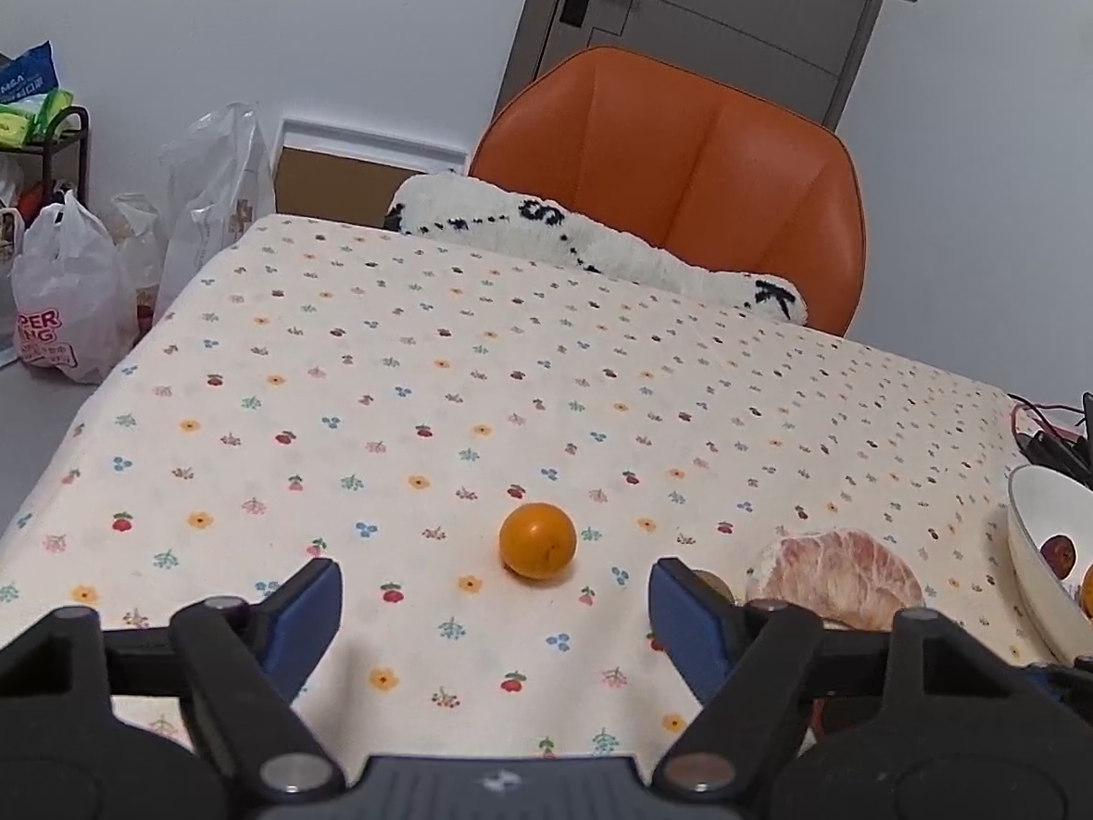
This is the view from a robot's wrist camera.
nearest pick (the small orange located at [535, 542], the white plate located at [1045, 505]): the small orange
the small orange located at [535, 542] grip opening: 26 mm
